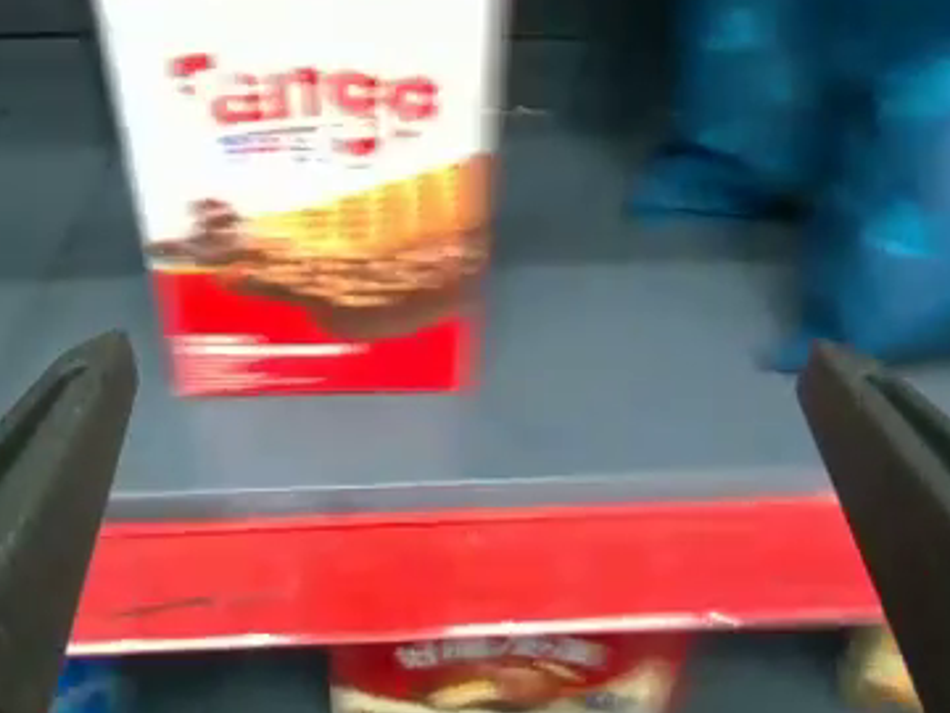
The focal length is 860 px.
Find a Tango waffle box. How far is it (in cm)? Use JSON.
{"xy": [497, 677], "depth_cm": 64.5}
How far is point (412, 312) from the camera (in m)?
0.32
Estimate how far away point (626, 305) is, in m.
0.36
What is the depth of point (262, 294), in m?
0.30
